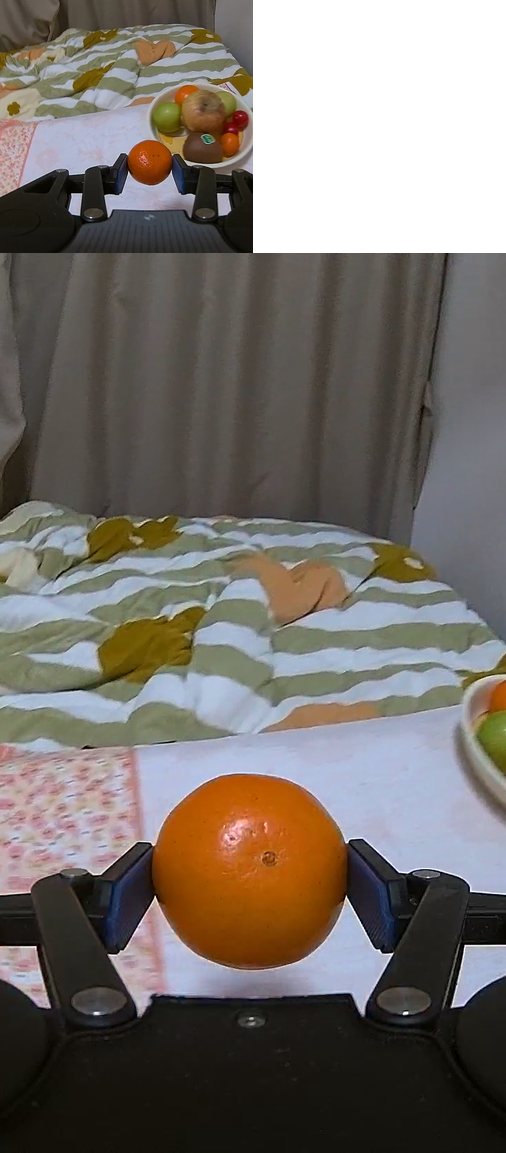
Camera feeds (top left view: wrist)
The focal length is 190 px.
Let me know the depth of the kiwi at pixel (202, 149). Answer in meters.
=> 0.262 m or so.
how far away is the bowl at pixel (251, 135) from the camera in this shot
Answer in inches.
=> The bowl at pixel (251, 135) sits about 10.7 in away.
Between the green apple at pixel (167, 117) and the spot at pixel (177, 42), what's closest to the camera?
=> The green apple at pixel (167, 117) is in front.
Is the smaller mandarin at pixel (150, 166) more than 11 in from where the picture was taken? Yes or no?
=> No.
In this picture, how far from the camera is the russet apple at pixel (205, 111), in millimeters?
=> Looks like 267 mm.
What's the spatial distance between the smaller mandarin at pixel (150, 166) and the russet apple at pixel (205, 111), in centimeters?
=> Somewhere around 18.0 cm.
